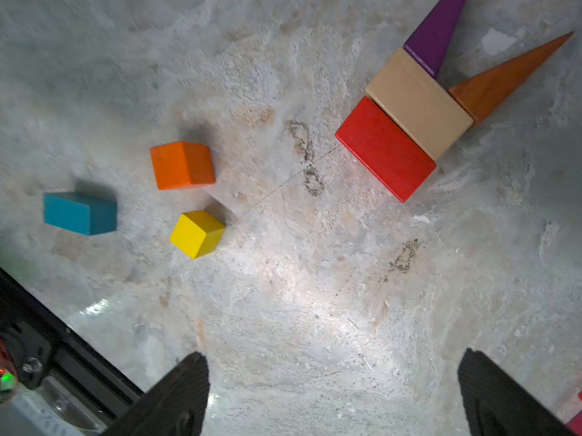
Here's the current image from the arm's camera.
The red block at [385, 150] and the beige block at [418, 100] differ in distance from the gripper's fingertips, and the farther object is the beige block.
Taking the brown wedge at [502, 80] as reference, the red block at [385, 150] appears on the left side in the photo.
To line the purple wedge at [435, 30] up with the gripper, the robot's other arm would have to move it in this image to the left.
The vertical direction in the picture that takes the purple wedge at [435, 30] to the beige block at [418, 100] is down.
The vertical direction in the picture that takes the brown wedge at [502, 80] to the red block at [385, 150] is down.
